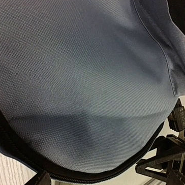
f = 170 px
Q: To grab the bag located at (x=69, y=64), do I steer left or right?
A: left
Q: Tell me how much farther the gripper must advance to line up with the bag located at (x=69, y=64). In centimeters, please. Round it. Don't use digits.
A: five centimetres
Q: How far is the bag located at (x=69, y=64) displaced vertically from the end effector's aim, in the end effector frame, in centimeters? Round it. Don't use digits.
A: five centimetres up
